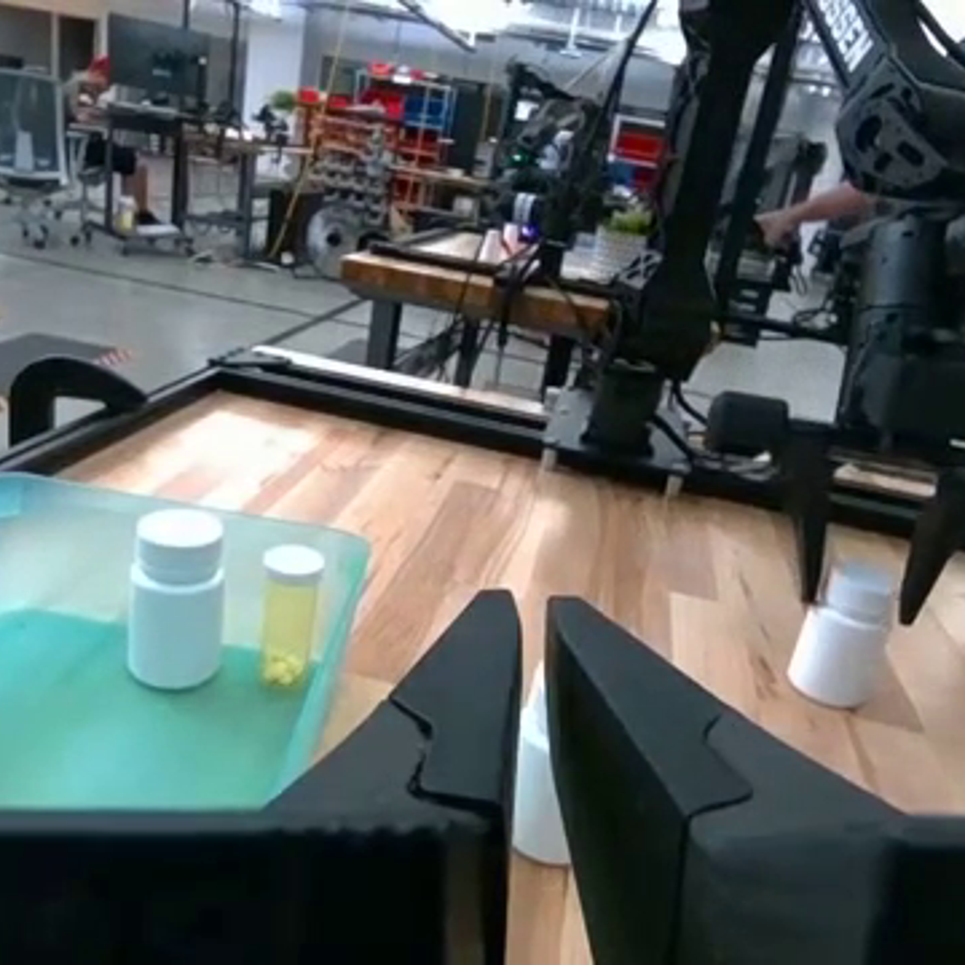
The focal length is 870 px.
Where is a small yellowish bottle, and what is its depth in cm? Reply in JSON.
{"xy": [296, 564], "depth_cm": 38.0}
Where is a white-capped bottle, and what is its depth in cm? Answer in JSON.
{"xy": [175, 577], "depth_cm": 36.5}
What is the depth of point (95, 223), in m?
5.51
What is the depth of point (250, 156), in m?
5.27
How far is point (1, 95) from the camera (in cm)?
507.2
